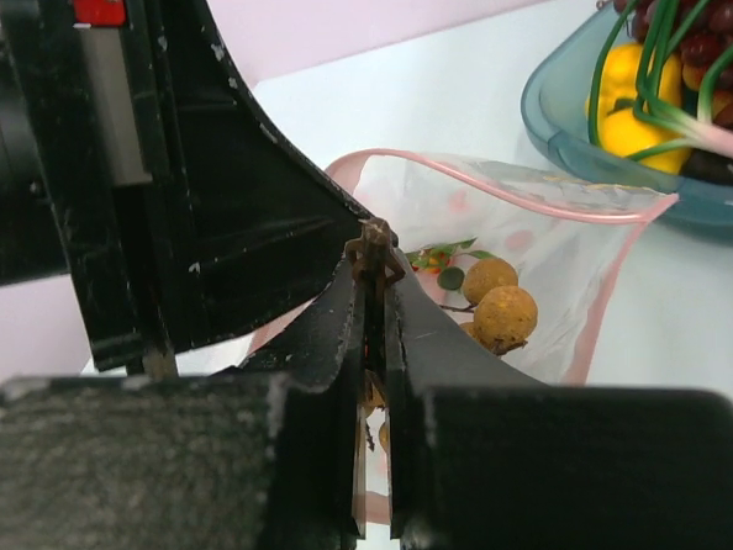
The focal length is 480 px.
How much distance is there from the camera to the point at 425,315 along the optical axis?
10.6 centimetres

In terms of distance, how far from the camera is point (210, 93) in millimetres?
122

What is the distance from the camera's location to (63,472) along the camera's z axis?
0.038 m

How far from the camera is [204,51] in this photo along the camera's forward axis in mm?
118

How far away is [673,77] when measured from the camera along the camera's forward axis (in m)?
0.342

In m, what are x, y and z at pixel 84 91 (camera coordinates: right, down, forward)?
(-0.060, -0.039, 0.103)

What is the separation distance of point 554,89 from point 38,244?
1.329 feet

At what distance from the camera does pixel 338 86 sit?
71.5cm

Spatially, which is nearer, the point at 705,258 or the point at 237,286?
the point at 237,286

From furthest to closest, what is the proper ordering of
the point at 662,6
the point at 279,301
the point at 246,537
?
the point at 662,6, the point at 279,301, the point at 246,537

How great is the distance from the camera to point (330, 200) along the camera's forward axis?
154 mm

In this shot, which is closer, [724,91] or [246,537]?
[246,537]

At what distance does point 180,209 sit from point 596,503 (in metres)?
0.109

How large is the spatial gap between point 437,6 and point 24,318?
64.2cm

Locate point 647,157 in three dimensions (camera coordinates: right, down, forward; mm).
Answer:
(194, -82, 322)

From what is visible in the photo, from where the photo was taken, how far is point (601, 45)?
0.404m

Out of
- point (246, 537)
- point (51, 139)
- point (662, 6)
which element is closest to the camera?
point (246, 537)

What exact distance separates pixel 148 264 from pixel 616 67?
39.8 centimetres

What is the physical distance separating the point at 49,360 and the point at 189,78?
0.637 metres

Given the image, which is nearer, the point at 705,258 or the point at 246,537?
the point at 246,537

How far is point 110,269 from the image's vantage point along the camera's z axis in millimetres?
110

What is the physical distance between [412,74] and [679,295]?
0.457m

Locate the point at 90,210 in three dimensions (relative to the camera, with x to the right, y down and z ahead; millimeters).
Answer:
(-61, -15, 107)
